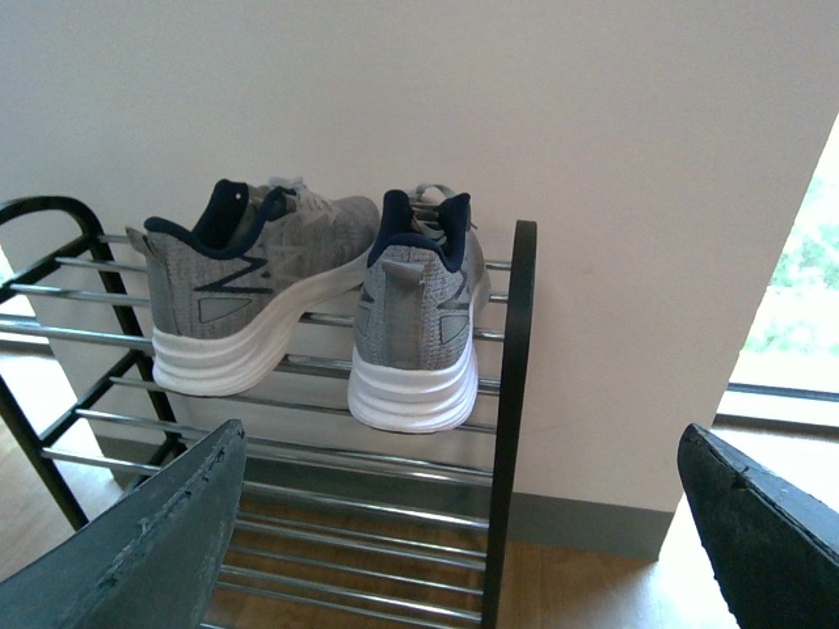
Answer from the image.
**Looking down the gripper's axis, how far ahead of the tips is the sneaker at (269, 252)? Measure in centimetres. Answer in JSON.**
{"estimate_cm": 24.5}

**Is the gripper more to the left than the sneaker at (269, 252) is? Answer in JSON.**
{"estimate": false}

